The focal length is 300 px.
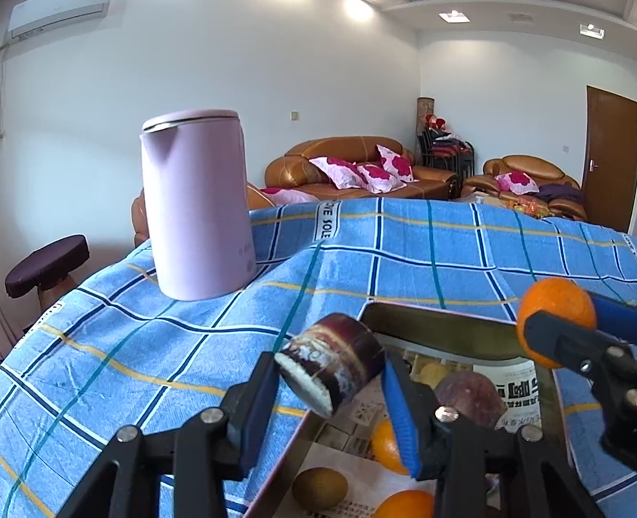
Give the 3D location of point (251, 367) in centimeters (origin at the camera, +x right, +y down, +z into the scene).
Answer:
(-5.4, 8.7, 22.2)

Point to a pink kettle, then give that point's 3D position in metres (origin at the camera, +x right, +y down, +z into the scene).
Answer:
(198, 206), at (-0.129, -0.059, 0.298)

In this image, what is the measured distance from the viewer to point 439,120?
11.897ft

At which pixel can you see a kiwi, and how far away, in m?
(321,487), 0.113 m

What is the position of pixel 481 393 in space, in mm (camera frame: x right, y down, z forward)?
(93, 75, 136)

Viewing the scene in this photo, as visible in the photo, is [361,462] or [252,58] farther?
[252,58]

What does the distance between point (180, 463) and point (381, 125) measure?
3938 millimetres

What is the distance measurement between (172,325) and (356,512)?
0.808 feet

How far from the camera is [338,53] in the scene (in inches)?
105.74

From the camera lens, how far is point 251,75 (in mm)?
2148

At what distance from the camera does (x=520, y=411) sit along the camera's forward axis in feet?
0.507

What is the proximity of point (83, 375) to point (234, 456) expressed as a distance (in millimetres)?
238

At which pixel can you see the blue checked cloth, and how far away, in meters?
(146, 341), 0.248 meters

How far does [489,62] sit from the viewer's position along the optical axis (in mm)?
2999

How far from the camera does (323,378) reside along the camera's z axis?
92 mm

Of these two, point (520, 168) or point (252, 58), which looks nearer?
point (252, 58)

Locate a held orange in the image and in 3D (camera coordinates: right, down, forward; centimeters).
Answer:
[561,294], at (11.1, 1.4, 10.0)

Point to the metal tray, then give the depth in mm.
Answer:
(439,324), 217 mm

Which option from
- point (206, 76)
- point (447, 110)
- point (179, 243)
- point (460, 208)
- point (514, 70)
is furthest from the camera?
point (447, 110)

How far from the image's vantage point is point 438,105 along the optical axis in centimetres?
380.6

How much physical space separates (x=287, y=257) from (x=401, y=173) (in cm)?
279.2

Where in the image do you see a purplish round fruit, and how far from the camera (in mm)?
[470,401], 133 mm

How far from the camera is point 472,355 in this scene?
0.706 ft
